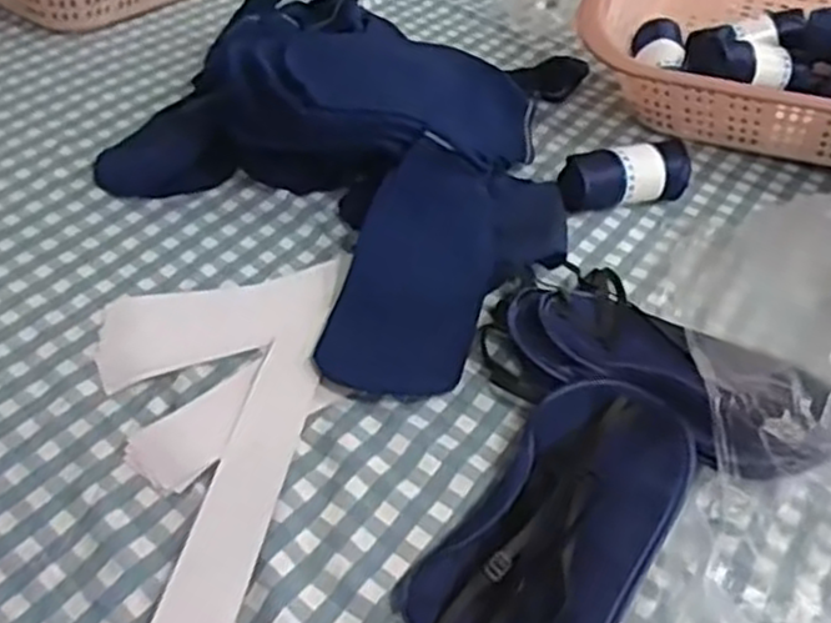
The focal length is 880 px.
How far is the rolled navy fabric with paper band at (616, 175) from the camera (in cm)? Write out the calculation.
Opposite edges: (556, 185), (692, 166)
Real size ≈ 9.9 cm
Apparent size = √((692 − 556)² + (185 − 166)²) = 137 px
Distance = focal length × real size / apparent size = 880 × 9.9 / 137 = 63.6 cm
